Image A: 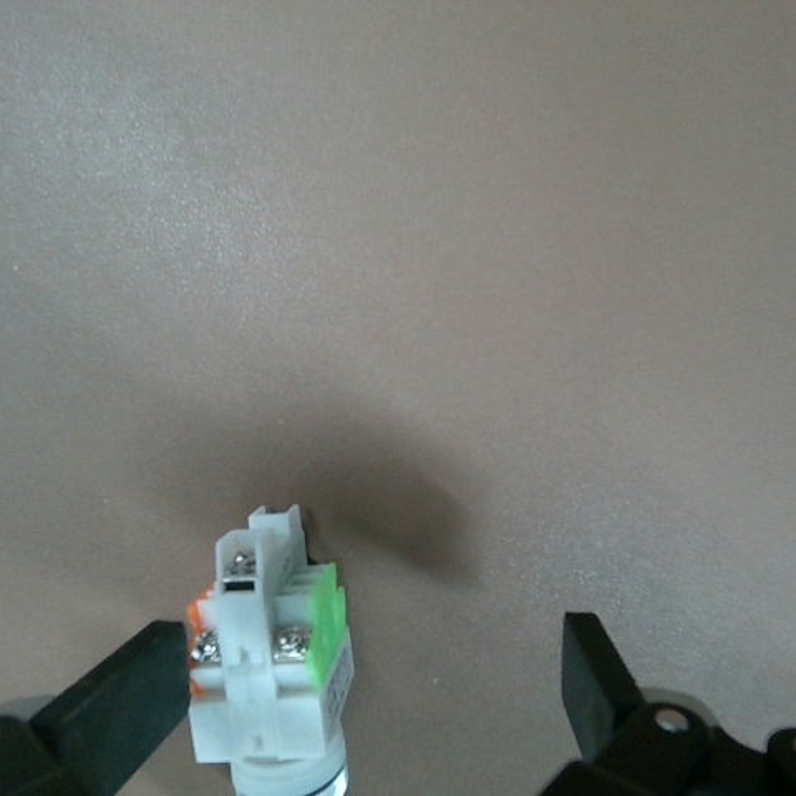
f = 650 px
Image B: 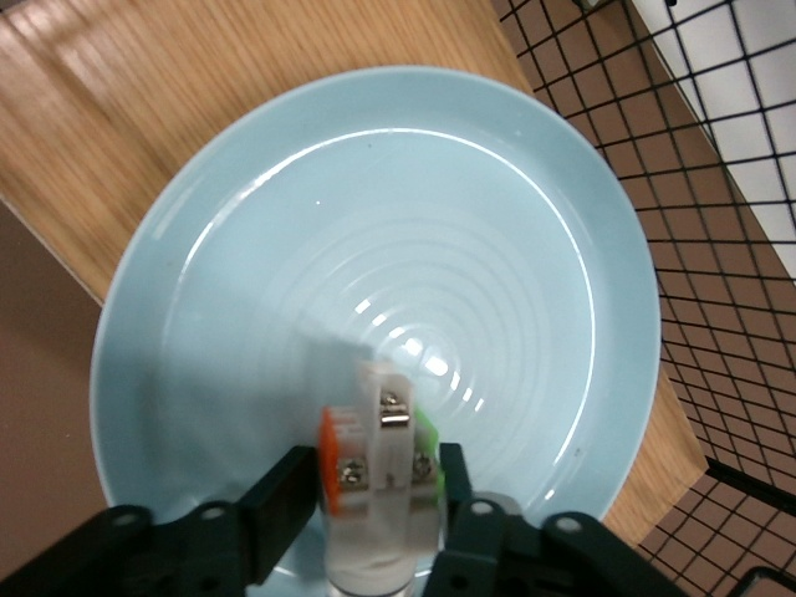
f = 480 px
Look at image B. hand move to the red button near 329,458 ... 0.8 cm left; 2.5 cm up; 3.7 cm back
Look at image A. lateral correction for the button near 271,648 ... left
